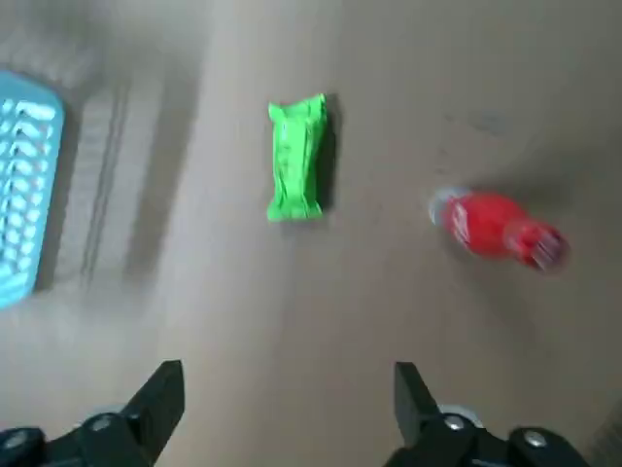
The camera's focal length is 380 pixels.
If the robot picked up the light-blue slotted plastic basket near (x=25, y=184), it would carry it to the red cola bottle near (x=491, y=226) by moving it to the right in the frame.
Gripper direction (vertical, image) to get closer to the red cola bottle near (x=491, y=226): up.
